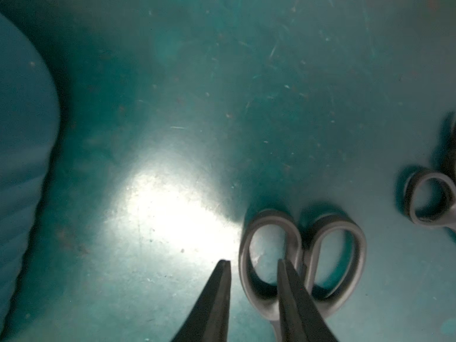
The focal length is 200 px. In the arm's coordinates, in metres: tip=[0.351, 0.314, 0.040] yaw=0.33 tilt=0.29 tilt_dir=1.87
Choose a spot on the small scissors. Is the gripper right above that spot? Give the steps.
Small scissors: pixel (302, 251)
Spot straight below the gripper: (244, 252)
Error right in the image ~ 0.034 m
Error up in the image ~ -0.001 m
Image right, in the arm's axes = (cos(yaw), sin(yaw)) = (cos(0.33), sin(0.33)) = (0.946, 0.324)
Image up, in the arm's axes = (-sin(yaw), cos(yaw)) = (-0.324, 0.946)
Move = error right * image right + error up * image up = 0.034 * (0.946, 0.324) + (-0.001) * (-0.324, 0.946) = (0.032, 0.010) m
Target = tip + move = (0.351, 0.314) + (0.032, 0.010) = (0.383, 0.324) m
Length of the move = sqrt(0.032**2 + 0.010**2) = 0.034 m
Lined up (within 0.02 m)? 0.034 >= 0.02, so no
